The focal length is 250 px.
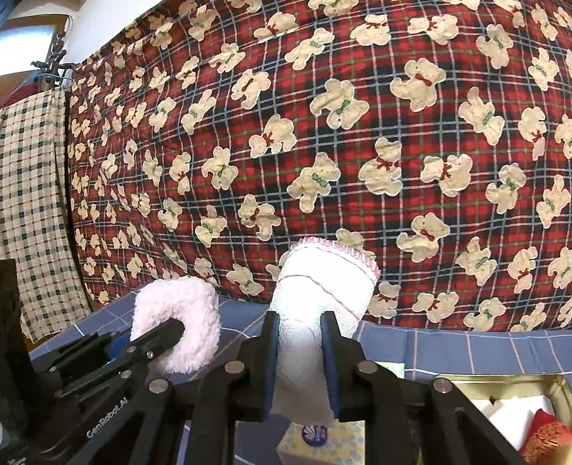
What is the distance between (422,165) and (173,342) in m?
0.329

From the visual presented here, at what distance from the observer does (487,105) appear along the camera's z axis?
0.218 metres

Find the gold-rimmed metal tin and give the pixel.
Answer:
(566, 393)

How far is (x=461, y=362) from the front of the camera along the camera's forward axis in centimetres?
25.0

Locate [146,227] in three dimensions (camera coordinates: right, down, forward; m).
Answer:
(-0.325, -0.018, 0.521)

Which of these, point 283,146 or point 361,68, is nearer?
point 361,68

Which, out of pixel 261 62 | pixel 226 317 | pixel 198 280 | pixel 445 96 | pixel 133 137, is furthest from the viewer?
pixel 133 137

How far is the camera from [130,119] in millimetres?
456

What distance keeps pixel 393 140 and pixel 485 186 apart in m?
0.142

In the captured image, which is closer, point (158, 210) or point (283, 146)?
point (283, 146)

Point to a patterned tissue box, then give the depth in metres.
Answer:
[323, 446], 0.138 metres

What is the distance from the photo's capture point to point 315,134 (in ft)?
1.035

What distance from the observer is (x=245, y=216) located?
39.7 centimetres

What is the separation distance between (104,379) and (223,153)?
13.92 inches

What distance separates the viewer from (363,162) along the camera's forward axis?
0.306 meters

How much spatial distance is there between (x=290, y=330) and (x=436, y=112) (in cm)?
30.7

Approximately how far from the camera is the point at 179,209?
456 mm

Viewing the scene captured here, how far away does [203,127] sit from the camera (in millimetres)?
379

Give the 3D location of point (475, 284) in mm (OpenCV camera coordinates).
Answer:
(287, 73, 295)
